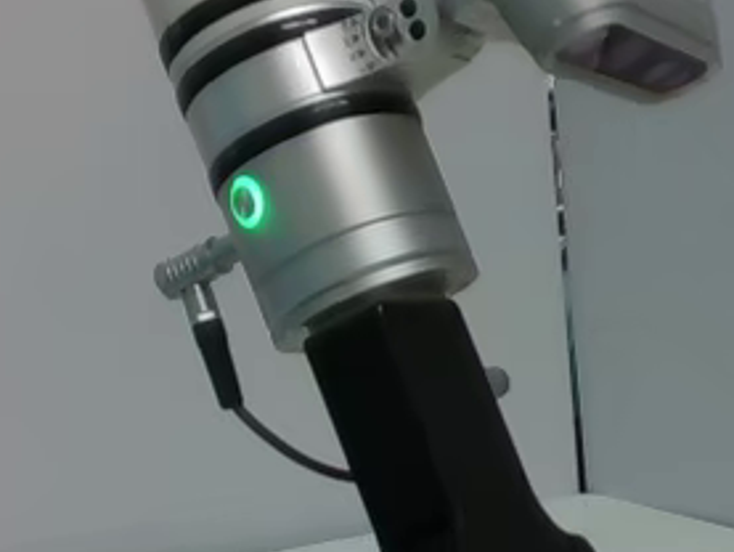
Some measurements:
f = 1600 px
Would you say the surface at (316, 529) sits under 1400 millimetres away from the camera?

yes

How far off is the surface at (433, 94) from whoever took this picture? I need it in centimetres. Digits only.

97.3

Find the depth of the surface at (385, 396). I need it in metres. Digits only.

0.371

